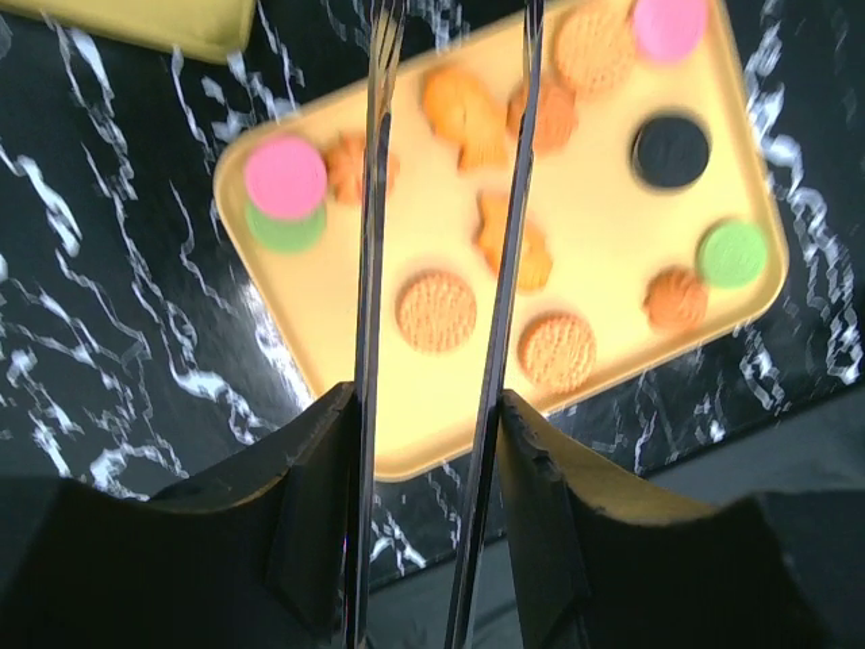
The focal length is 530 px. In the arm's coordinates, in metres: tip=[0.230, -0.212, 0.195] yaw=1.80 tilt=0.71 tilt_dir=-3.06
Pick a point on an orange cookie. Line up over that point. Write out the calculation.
Orange cookie: pixel (437, 310)
Going straight down, the gripper lands at: (395, 314)
Gap right in the image ~ 0.025 m
Gap up in the image ~ 0.003 m
Image right, in the arm's axes = (cos(yaw), sin(yaw)) = (cos(1.80), sin(1.80)) = (-0.227, 0.974)
Image up, in the arm's axes = (-sin(yaw), cos(yaw)) = (-0.974, -0.227)
Move = gap right * image right + gap up * image up = 0.025 * (-0.227, 0.974) + 0.003 * (-0.974, -0.227) = (-0.009, 0.024) m
Target = tip + move = (0.230, -0.212) + (-0.009, 0.024) = (0.221, -0.188) m
Distance to move = sqrt((-0.009)**2 + 0.024**2) = 0.026 m
Already lined up (within 0.02 m)? 0.026 >= 0.02, so no
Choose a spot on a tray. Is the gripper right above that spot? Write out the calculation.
Tray: pixel (614, 230)
Going straight down, the gripper lands at: (395, 314)
Gap right in the image ~ 0.136 m
Gap up in the image ~ 0.051 m
Image right, in the arm's axes = (cos(yaw), sin(yaw)) = (cos(1.80), sin(1.80)) = (-0.227, 0.974)
Image up, in the arm's axes = (-sin(yaw), cos(yaw)) = (-0.974, -0.227)
Move = gap right * image right + gap up * image up = 0.136 * (-0.227, 0.974) + 0.051 * (-0.974, -0.227) = (-0.081, 0.121) m
Target = tip + move = (0.230, -0.212) + (-0.081, 0.121) = (0.149, -0.091) m
Distance to move = sqrt((-0.081)**2 + 0.121**2) = 0.146 m
Lined up (within 0.02 m)? 0.146 >= 0.02, so no
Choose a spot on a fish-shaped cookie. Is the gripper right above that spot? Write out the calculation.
Fish-shaped cookie: pixel (464, 114)
Going straight down, the gripper lands at: (395, 314)
Gap right in the image ~ 0.038 m
Gap up in the image ~ 0.112 m
Image right, in the arm's axes = (cos(yaw), sin(yaw)) = (cos(1.80), sin(1.80)) = (-0.227, 0.974)
Image up, in the arm's axes = (-sin(yaw), cos(yaw)) = (-0.974, -0.227)
Move = gap right * image right + gap up * image up = 0.038 * (-0.227, 0.974) + 0.112 * (-0.974, -0.227) = (-0.118, 0.012) m
Target = tip + move = (0.230, -0.212) + (-0.118, 0.012) = (0.112, -0.200) m
Distance to move = sqrt((-0.118)**2 + 0.012**2) = 0.119 m
Lined up (within 0.02 m)? 0.119 >= 0.02, so no
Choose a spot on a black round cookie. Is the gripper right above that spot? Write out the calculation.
Black round cookie: pixel (671, 148)
Going straight down, the gripper lands at: (395, 314)
Gap right in the image ~ 0.162 m
Gap up in the image ~ 0.100 m
Image right, in the arm's axes = (cos(yaw), sin(yaw)) = (cos(1.80), sin(1.80)) = (-0.227, 0.974)
Image up, in the arm's axes = (-sin(yaw), cos(yaw)) = (-0.974, -0.227)
Move = gap right * image right + gap up * image up = 0.162 * (-0.227, 0.974) + 0.100 * (-0.974, -0.227) = (-0.134, 0.135) m
Target = tip + move = (0.230, -0.212) + (-0.134, 0.135) = (0.096, -0.077) m
Distance to move = sqrt((-0.134)**2 + 0.135**2) = 0.190 m
Lined up (within 0.02 m)? 0.190 >= 0.02, so no
